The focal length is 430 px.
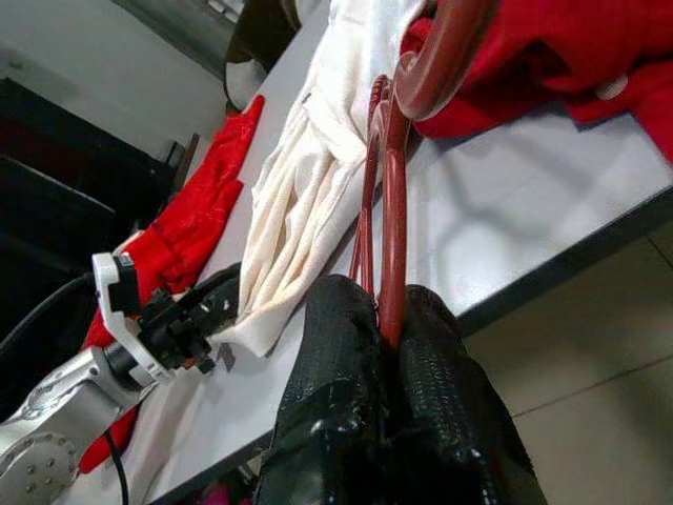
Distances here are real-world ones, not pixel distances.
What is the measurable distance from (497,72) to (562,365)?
0.856m

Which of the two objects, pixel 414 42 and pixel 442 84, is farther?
pixel 414 42

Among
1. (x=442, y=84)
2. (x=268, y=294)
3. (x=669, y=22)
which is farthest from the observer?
(x=268, y=294)

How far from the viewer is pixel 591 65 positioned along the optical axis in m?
0.140

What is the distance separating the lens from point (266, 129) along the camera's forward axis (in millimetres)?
592

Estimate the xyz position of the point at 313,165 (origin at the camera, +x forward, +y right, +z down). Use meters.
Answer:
(0.305, -0.016, -0.060)

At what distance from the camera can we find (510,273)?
16.5 cm

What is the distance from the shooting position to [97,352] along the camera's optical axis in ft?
1.035

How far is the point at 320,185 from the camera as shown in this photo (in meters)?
0.295

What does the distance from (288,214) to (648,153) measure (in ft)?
0.720

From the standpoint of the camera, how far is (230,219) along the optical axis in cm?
55.5

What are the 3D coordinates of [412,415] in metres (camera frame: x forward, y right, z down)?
(0.060, 0.011, 0.024)

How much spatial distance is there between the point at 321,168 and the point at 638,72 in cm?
19.5

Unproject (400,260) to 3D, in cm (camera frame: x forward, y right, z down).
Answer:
(7.6, 1.1, 0.2)

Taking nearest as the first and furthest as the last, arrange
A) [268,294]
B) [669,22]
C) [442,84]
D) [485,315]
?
[442,84] < [669,22] < [485,315] < [268,294]

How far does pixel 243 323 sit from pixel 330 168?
12.4 centimetres

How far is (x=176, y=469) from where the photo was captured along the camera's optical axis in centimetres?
33.6

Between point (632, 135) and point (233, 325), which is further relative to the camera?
point (233, 325)

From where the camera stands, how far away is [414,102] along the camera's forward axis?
2.62 inches

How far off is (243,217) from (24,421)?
284 mm

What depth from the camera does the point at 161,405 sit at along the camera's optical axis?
1.422 ft

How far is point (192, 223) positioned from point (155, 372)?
1.107 ft

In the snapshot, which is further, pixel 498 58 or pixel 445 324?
pixel 498 58
